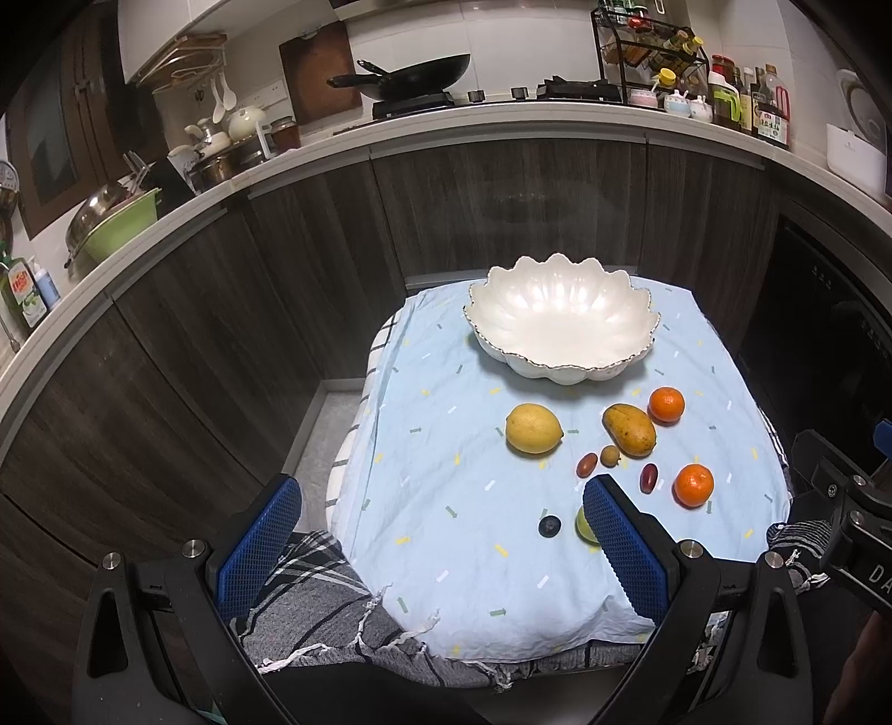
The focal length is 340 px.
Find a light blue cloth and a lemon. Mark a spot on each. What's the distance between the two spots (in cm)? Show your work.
Light blue cloth: pixel (438, 512), depth ≈ 33.9 cm
Lemon: pixel (531, 426), depth ≈ 34.6 cm
Gap in the image plane ≈ 13.1 cm
Depth gap = 34.6 - 33.9 = 0.7 cm
Total distance = √(gap in the image plane² + depth gap²) = √(13.1² + 0.7²) = 13.1 cm
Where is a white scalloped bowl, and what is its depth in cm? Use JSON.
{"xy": [562, 320], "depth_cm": 52.4}
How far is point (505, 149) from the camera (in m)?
0.570
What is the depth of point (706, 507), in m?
0.267
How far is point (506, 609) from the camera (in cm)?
25.4
